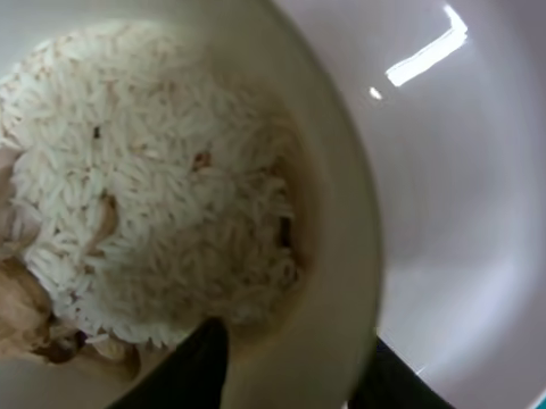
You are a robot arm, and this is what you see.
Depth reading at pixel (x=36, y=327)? 9.0 cm
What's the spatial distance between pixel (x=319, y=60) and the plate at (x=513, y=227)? 7.4 cm
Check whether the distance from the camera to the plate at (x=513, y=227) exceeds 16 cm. Nope
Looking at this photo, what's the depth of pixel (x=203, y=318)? 9.4 cm
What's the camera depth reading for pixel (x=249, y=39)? 9.1 cm
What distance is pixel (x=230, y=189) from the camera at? 9.3 cm
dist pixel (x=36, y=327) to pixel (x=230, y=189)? 5.7 cm
